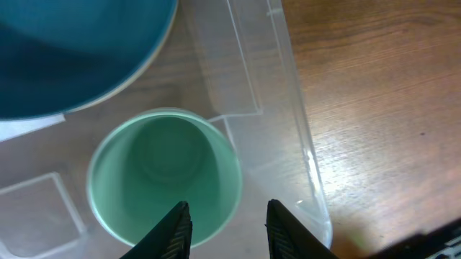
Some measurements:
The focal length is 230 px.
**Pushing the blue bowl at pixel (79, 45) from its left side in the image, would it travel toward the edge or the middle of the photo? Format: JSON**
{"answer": "the middle"}

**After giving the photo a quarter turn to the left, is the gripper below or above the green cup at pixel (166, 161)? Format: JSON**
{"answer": "above"}

